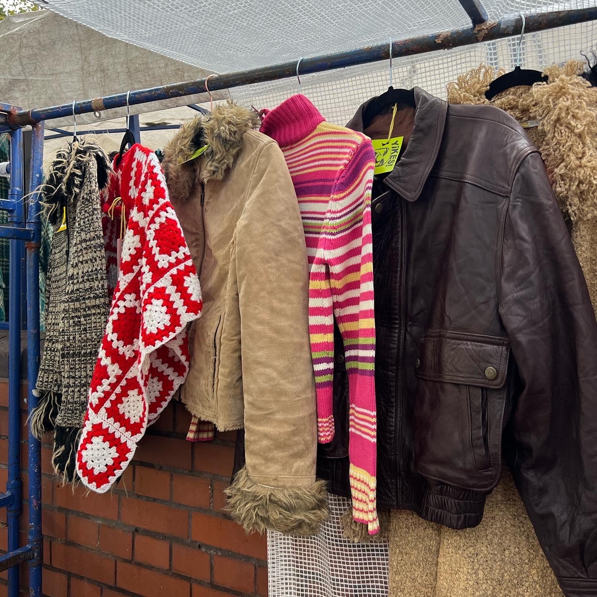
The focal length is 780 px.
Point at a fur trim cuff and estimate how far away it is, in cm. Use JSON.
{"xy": [277, 506], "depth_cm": 139.3}
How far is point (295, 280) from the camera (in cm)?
144.5
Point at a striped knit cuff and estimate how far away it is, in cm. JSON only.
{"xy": [364, 498], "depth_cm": 137.9}
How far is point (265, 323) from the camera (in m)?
1.426
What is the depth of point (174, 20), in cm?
172.5
